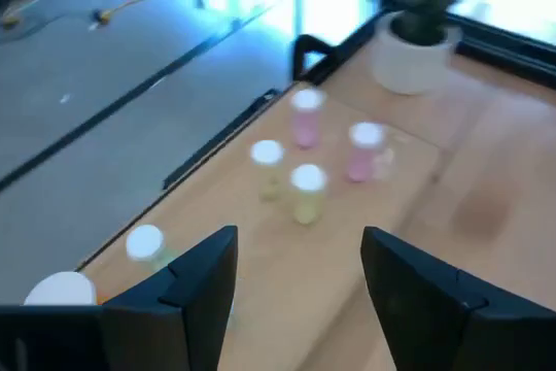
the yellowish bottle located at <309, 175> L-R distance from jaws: 0.8 inches right.
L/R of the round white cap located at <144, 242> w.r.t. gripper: Left.
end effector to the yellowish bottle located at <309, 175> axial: 6.3 inches.
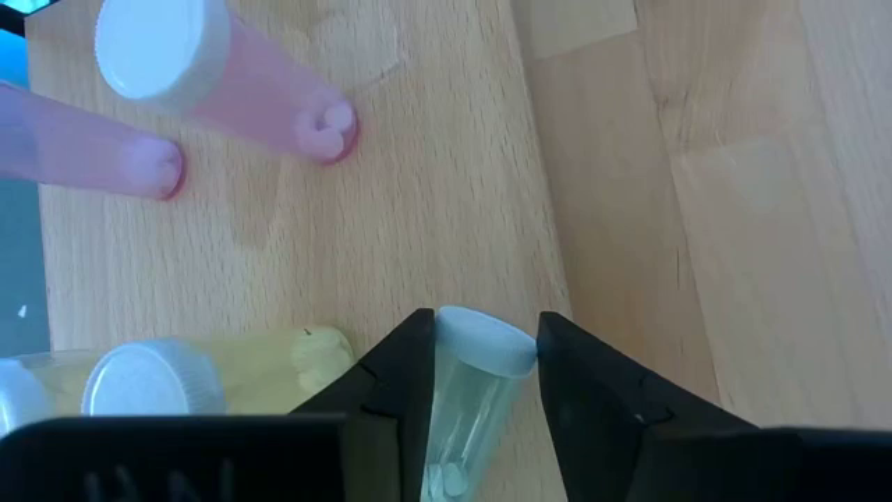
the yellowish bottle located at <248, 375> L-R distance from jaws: 2.0 inches left.
